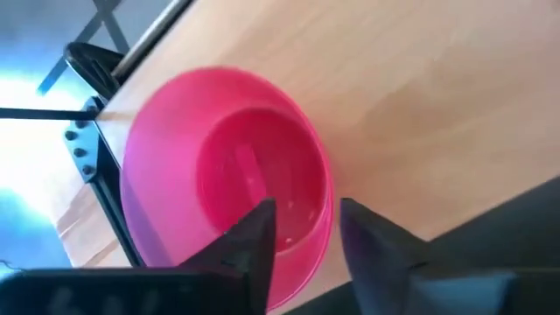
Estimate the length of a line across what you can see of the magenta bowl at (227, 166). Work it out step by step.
Physical span ≈ 13.9 cm
Edge pixels: (127, 143), (334, 219)
Span in the image = √((334 − 127)² + (219 − 143)²) = 221 px
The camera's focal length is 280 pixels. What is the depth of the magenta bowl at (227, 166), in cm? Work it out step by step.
Depth = focal length × physical span / span in the image = 280 × 13.9 / 221 = 17.6 cm
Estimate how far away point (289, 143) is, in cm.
17.2
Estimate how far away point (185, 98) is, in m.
0.173
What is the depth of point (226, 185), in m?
0.192
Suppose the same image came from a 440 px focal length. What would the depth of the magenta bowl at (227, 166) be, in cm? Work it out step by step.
Depth = focal length × physical span / span in the image = 440 × 13.9 / 221 = 27.7 cm
